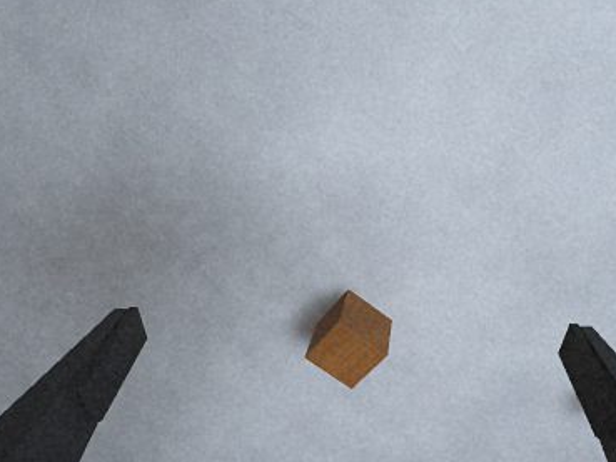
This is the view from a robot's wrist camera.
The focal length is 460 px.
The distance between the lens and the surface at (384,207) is 0.251 metres.
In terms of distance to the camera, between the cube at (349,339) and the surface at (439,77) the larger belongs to the cube at (349,339).
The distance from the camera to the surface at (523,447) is 0.297 metres.
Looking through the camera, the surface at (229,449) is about 0.362 metres away.
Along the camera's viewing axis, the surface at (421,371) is 0.290 metres out.
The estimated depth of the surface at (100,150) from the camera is 0.278 metres.
